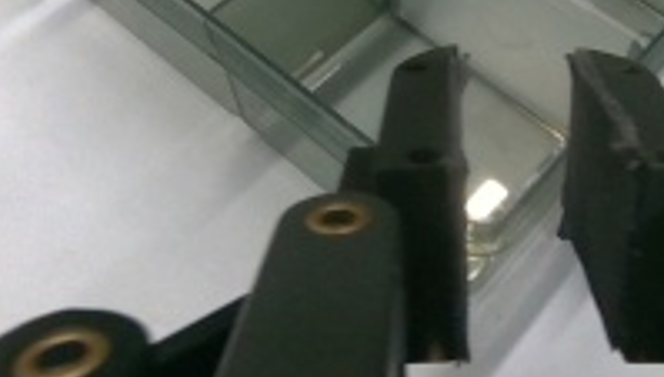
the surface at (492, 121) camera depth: 16 cm
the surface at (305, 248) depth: 7 cm
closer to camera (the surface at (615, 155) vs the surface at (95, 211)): The surface at (615, 155)
